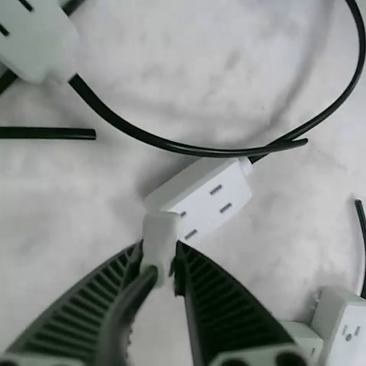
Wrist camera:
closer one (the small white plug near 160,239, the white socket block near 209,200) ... the small white plug
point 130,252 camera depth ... 12.1 centimeters
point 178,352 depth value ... 20.9 centimeters
